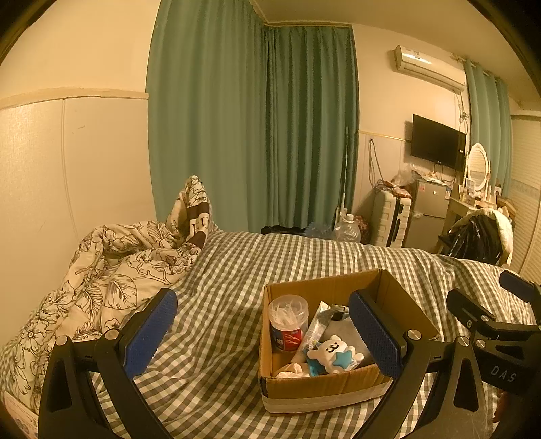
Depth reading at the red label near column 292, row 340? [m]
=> Somewhere near 0.29 m.
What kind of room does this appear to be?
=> A bedroom
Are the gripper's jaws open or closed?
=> Open
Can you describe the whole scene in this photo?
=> An open cardboard box holding a small figurine, a clear container with a red label and other items sits on a checked cloth, with black gripper parts in the foreground. A crumpled cream blanket with a dark leafy pattern lies to the left. Behind are green curtains, a wall-mounted air conditioner, a dark screen, a white suitcase and an oval mirror.
